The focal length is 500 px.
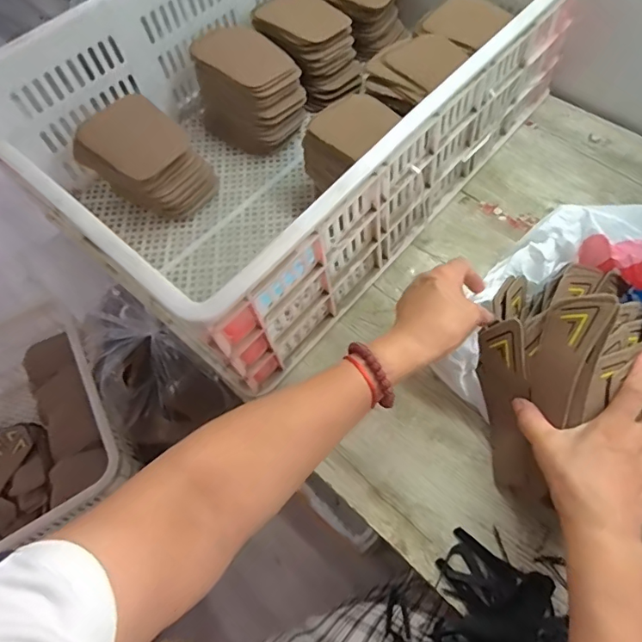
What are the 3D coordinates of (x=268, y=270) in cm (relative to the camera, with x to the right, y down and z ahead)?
(-3.9, -3.8, 37.8)

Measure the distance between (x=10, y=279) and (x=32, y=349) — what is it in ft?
1.62

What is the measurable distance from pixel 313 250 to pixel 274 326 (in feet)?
0.26

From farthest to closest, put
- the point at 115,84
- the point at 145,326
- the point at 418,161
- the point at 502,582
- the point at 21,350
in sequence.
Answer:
the point at 21,350
the point at 145,326
the point at 115,84
the point at 418,161
the point at 502,582

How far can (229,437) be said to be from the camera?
0.35m

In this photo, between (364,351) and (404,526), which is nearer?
(364,351)

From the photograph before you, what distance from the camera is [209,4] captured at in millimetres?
670

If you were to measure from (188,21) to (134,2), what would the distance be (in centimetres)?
8.2

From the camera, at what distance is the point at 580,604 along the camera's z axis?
1.055 feet

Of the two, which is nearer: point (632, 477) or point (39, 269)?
point (632, 477)

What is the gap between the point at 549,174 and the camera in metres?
0.62

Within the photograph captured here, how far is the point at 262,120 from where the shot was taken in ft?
2.11

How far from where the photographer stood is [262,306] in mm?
426

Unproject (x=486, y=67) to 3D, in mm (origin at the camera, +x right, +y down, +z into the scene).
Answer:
(167, -255, 476)

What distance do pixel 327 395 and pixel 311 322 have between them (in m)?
0.19

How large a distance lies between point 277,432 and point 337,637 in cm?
23.2

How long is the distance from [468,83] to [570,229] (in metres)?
0.18

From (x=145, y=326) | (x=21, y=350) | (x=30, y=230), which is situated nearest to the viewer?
(x=145, y=326)

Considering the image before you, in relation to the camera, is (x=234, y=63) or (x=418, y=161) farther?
(x=234, y=63)

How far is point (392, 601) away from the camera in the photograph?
45.9 centimetres

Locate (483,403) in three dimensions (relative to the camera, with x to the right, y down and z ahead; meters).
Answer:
(0.158, 0.079, 0.472)

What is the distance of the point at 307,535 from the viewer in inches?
39.36

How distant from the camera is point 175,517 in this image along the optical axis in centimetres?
30.9
